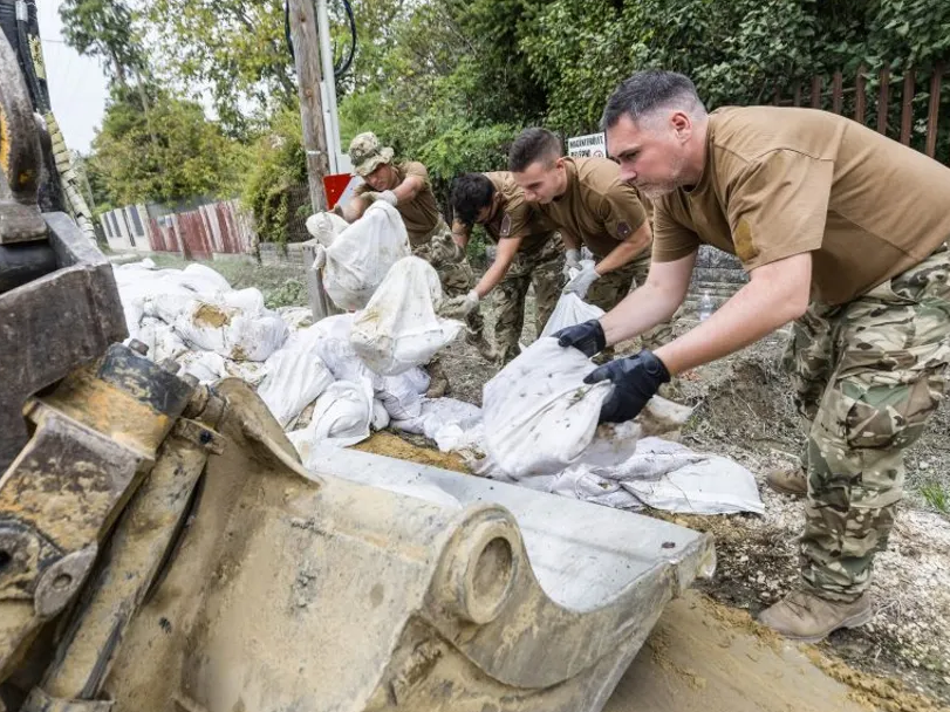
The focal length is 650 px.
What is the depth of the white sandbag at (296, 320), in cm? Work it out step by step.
Edges: (284, 322), (311, 311)
Real span ≈ 26.7 cm
Span in the image = sqrt((311 - 284)^2 + (322 - 311)^2) = 29 px
Distance = focal length * real span / span in the image = 650 * 26.7 / 29 = 598.4 cm
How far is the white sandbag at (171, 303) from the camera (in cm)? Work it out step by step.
Edges: (145, 300), (197, 300)
Real span ≈ 35.3 cm
Span in the image = 197 - 145 = 52 px
Distance = focal length * real span / span in the image = 650 * 35.3 / 52 = 441.2 cm
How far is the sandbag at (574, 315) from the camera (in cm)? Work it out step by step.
Edges: (539, 336), (603, 310)
Real span ≈ 33.5 cm
Span in the image = sqrt((603 - 539)^2 + (336 - 310)^2) = 69 px
Distance = focal length * real span / span in the image = 650 * 33.5 / 69 = 315.6 cm
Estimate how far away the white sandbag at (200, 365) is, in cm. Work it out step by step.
Edges: (178, 363), (229, 373)
Real span ≈ 32.1 cm
Span in the image = sqrt((229 - 178)^2 + (373 - 363)^2) = 52 px
Distance = focal length * real span / span in the image = 650 * 32.1 / 52 = 401.2 cm
